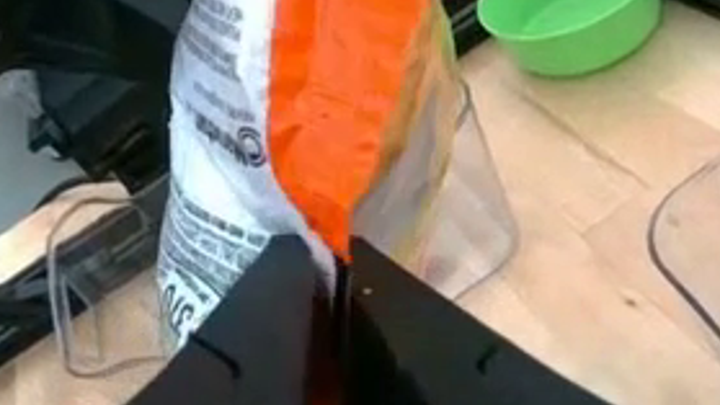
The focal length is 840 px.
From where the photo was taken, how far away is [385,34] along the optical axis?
0.324ft

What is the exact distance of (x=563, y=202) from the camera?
500 millimetres

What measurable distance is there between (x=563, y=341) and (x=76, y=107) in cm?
33.4

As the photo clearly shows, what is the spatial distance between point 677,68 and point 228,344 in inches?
20.08

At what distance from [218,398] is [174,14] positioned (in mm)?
124

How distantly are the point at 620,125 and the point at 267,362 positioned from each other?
48.0 centimetres

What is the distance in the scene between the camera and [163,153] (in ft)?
2.04

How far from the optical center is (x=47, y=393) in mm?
584

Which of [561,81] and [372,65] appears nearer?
[372,65]

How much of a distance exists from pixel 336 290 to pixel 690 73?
19.02 inches

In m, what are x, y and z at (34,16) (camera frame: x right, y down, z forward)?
(-0.078, -0.044, 0.189)

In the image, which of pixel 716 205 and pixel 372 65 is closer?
pixel 372 65

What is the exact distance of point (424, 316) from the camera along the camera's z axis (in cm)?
8.3

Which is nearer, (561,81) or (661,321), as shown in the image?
(661,321)

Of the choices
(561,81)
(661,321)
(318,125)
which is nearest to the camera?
(318,125)

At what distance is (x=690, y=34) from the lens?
548 mm

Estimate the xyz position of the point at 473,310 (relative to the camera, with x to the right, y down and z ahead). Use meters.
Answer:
(0.059, 0.057, 0.475)

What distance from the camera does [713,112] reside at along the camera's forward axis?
498mm

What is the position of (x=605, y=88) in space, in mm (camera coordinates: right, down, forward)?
(151, -73, 549)

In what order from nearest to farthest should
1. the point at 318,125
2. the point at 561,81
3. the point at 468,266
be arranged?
the point at 318,125
the point at 468,266
the point at 561,81

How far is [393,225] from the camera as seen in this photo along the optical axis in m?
0.11

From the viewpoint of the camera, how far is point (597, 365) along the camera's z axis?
1.389 ft

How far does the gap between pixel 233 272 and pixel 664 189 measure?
0.41 metres
